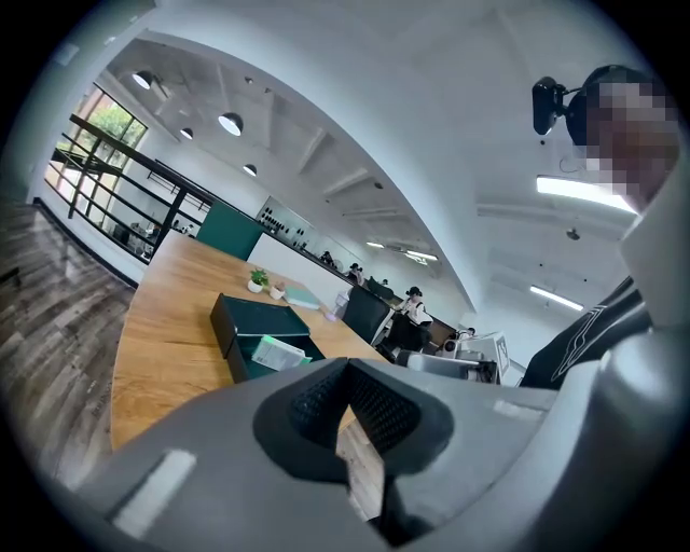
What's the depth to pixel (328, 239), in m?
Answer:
6.38
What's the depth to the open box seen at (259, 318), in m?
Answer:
0.38
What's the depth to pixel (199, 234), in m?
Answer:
0.92
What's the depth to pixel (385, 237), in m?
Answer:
5.68
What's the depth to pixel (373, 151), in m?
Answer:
1.38
